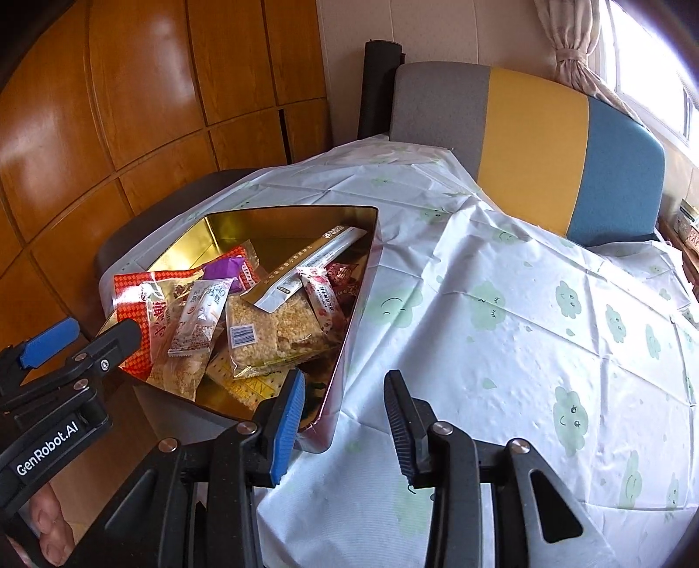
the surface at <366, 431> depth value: 185 millimeters
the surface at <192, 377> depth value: 195 millimeters
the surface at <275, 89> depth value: 900 millimeters
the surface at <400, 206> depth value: 417 millimeters
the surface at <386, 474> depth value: 158 millimeters
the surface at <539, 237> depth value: 335 millimeters
